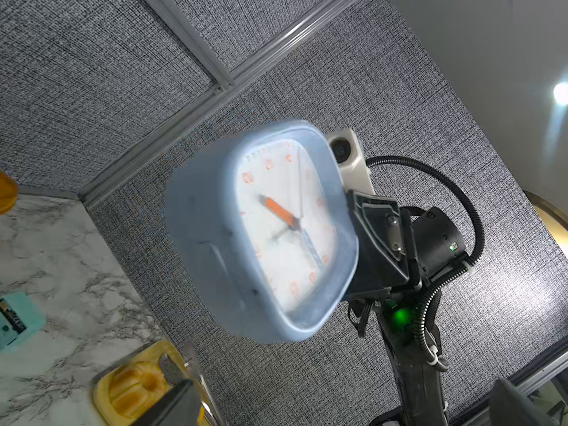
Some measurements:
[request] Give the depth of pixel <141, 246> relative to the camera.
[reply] I'd say 87.1 cm.
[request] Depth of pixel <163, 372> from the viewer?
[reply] Roughly 68.8 cm from the viewpoint.
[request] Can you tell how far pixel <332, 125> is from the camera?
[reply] Around 78.1 cm.
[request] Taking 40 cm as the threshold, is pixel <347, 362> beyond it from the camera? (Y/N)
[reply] Y.
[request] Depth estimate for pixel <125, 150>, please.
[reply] I'd say 84.4 cm.
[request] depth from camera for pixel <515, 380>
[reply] I'd say 63.2 cm.
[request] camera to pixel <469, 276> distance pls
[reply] Somewhere near 68.0 cm.
